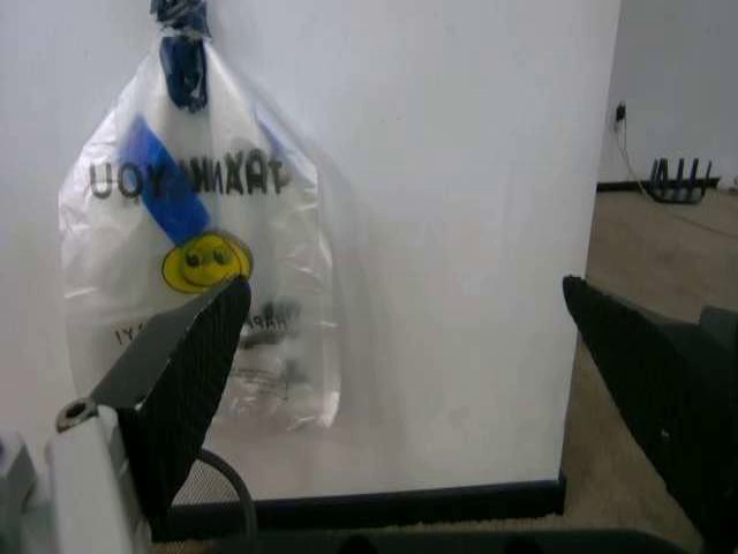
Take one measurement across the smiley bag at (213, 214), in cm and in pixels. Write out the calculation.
Real size ≈ 28.6 cm
Edges: (60, 225), (317, 208)
Apparent size = √((317 - 60)² + (225 - 208)²) = 258 px
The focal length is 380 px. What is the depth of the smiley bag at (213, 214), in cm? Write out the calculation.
Depth = focal length · real size / apparent size = 380 · 28.6 / 258 = 42.1 cm
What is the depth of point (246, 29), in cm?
43.2
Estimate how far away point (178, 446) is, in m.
0.081
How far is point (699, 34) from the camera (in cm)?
223.1
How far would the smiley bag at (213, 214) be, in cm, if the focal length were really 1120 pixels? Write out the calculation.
Depth = focal length · real size / apparent size = 1120 · 28.6 / 258 = 124.2 cm
